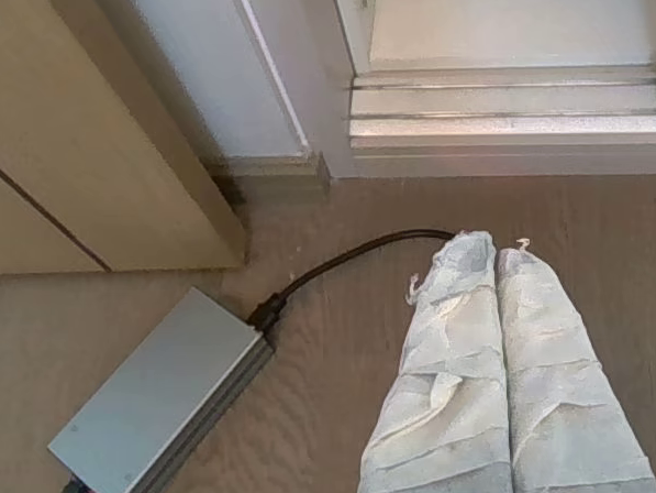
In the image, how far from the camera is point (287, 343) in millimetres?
776

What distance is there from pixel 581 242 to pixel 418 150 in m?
0.210

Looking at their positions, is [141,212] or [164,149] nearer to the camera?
[164,149]

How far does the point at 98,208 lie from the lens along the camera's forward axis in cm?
70.5

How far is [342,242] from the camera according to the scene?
82.7cm

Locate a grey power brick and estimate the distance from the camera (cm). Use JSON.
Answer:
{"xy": [163, 398], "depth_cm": 71.0}

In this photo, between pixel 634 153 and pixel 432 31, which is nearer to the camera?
pixel 634 153

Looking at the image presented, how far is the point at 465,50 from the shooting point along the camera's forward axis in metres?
0.838

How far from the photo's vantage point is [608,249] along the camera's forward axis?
759 millimetres

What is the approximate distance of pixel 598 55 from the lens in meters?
0.797

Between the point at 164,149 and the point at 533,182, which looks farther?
the point at 533,182

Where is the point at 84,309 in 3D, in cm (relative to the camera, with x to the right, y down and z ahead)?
(-27.1, 7.3, 85.0)

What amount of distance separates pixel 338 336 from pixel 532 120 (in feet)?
1.036

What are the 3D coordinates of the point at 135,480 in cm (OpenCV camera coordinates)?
(-17.4, 21.5, 67.4)

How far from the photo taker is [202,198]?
0.700 m

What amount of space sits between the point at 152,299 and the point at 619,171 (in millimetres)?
551

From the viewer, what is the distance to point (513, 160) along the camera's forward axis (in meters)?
0.804

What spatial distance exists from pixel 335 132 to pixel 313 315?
0.655 feet
